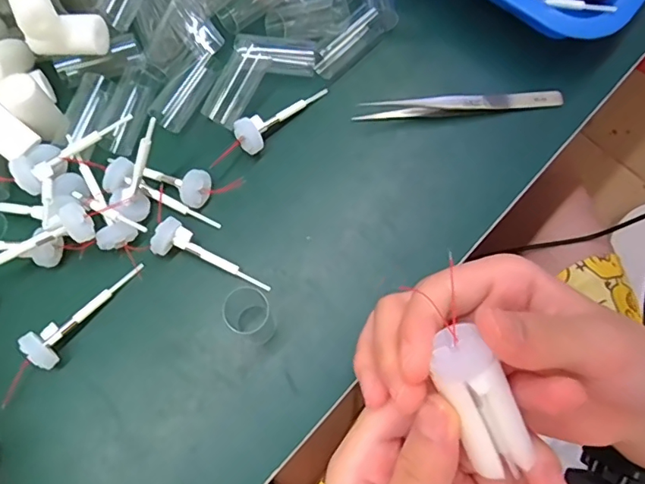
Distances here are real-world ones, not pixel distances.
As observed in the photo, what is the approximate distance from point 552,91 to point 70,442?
1.104 feet

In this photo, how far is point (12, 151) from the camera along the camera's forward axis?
0.898 ft

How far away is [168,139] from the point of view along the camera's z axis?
300mm

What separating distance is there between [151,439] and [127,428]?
1.4 cm

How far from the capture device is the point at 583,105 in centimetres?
31.5

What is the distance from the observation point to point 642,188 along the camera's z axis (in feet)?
3.788

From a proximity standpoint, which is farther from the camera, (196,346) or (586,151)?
(586,151)

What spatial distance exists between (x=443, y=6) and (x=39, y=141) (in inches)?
10.39

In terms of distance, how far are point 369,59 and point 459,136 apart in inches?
3.06

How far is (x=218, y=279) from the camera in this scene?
0.274 meters

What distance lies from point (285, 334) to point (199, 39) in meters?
0.186

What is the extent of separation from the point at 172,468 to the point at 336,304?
0.116 metres

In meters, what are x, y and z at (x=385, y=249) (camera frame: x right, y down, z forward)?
(0.036, 0.004, 0.285)

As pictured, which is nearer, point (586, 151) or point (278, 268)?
point (278, 268)

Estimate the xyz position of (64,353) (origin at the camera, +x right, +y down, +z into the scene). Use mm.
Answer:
(-135, 59, 264)

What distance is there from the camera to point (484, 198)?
0.300 m

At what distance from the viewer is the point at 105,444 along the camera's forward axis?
0.252m

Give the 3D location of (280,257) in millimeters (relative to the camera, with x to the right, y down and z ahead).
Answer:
(-24, 9, 282)

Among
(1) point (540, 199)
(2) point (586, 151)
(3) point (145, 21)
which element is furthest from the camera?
(2) point (586, 151)

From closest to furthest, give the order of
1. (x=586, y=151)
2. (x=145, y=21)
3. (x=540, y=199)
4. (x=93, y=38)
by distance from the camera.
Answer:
(x=93, y=38), (x=145, y=21), (x=540, y=199), (x=586, y=151)

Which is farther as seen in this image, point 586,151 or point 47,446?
point 586,151

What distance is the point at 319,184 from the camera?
294mm

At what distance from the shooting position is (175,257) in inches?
10.88
